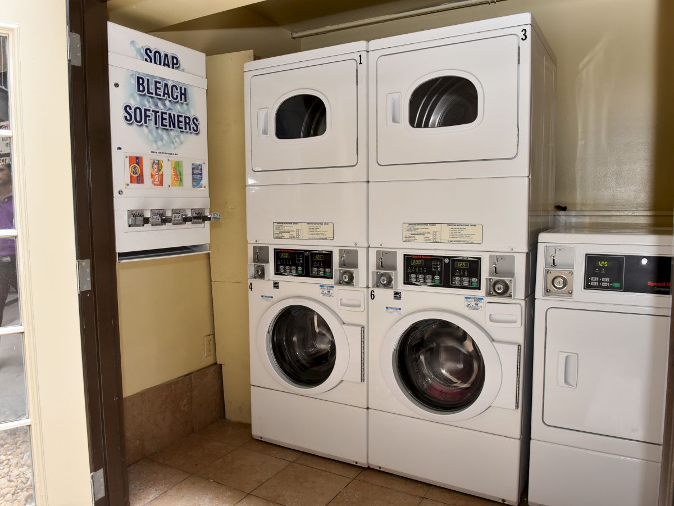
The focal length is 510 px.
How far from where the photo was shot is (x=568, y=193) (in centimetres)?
300

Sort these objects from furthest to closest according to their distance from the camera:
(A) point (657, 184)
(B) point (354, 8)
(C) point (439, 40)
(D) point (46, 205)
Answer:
(B) point (354, 8), (A) point (657, 184), (C) point (439, 40), (D) point (46, 205)

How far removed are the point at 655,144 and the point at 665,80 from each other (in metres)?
0.34

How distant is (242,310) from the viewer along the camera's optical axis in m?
3.14

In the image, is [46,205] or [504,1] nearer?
[46,205]

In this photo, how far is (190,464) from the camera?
279cm

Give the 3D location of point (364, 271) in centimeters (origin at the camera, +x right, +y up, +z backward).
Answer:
(14, -9, -259)

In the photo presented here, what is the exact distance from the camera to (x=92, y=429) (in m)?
2.15

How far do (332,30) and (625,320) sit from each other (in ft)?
9.19

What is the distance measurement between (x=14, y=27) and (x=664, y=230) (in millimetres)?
2770

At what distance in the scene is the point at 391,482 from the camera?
8.52 ft

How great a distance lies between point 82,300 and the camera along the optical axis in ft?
6.82

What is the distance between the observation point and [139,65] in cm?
243

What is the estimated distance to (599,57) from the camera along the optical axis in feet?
9.50

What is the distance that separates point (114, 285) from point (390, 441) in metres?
1.52

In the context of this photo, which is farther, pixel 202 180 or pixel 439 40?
pixel 202 180

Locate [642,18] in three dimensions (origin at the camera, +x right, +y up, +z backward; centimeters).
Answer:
(165, 127, -279)

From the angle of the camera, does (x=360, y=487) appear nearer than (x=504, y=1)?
Yes

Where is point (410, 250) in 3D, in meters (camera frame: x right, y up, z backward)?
(0.36, 0.01, -2.48)

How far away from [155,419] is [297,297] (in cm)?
107

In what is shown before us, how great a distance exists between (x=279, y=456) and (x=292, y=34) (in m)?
2.99

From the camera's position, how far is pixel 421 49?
2.37 m

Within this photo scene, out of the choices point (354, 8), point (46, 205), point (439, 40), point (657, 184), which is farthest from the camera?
point (354, 8)
